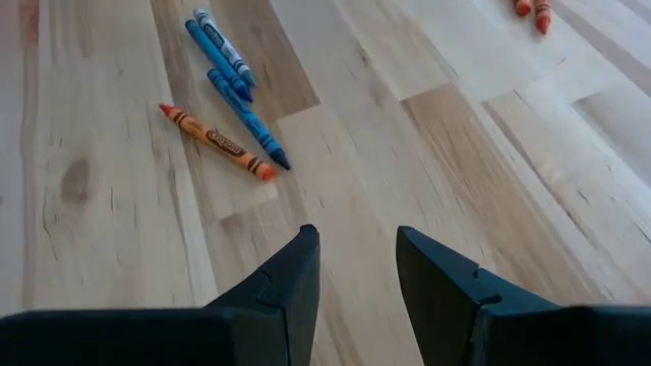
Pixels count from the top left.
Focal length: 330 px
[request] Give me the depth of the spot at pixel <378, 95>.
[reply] ~207 mm.
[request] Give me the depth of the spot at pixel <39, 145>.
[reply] ~207 mm.
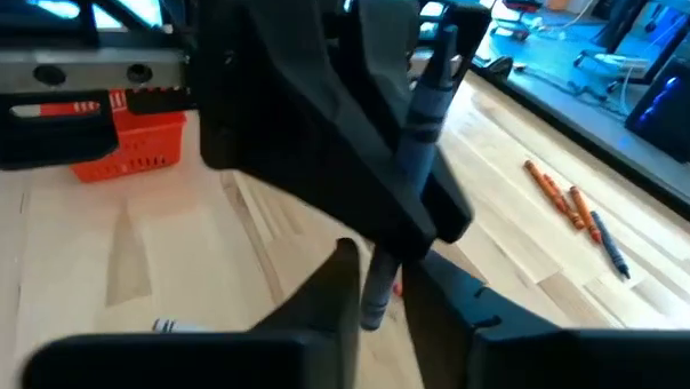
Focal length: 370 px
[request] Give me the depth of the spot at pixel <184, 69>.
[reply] ~106 mm.
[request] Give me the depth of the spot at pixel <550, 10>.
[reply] ~4567 mm.
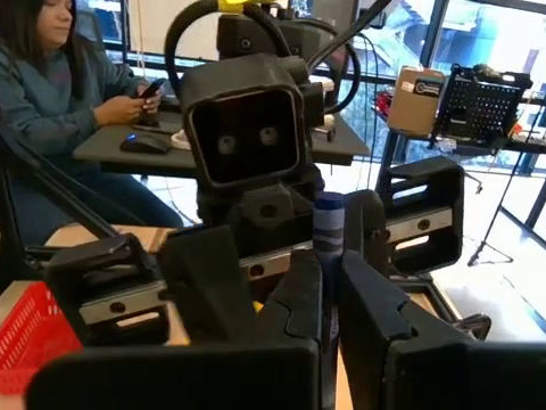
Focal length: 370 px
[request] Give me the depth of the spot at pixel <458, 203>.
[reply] ~167 mm.
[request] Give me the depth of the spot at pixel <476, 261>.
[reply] ~2460 mm.
